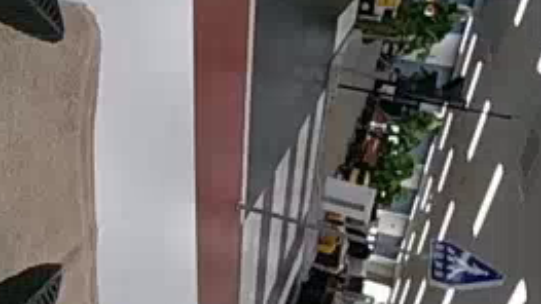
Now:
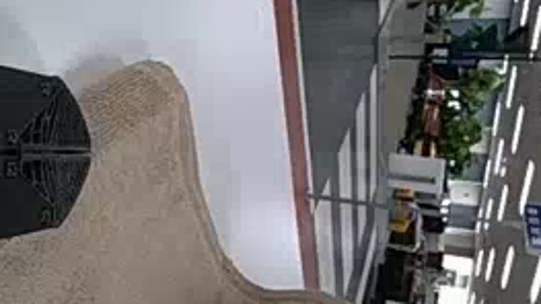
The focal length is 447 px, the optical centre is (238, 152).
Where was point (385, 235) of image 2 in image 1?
[312, 254]
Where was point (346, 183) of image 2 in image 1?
[280, 199]
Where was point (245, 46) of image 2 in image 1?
[159, 63]
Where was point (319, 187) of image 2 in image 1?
[252, 199]
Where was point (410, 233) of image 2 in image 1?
[335, 255]
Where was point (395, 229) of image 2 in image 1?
[322, 250]
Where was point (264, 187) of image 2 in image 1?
[163, 183]
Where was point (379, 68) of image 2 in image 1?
[327, 94]
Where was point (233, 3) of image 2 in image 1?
[151, 27]
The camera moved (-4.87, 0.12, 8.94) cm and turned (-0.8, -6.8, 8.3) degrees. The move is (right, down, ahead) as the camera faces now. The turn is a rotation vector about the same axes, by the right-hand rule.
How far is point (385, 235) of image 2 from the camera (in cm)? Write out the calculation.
Match in image 1: (312, 254)
Lens distortion: small
Corrected for the turn = (312, 254) rotated by (0.8, 6.8, -8.3) degrees = (381, 234)
Parallax in x = 381 − 385 = -4 px, too small to triangulate
Depth by eye ≈ 835.7 cm
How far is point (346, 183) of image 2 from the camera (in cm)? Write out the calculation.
Match in image 1: (280, 199)
Lens distortion: small
Corrected for the turn = (280, 199) rotated by (0.8, 6.8, -8.3) degrees = (340, 183)
Parallax in x = 340 − 346 = -6 px, too small to triangulate
Depth by eye ≈ 512.5 cm
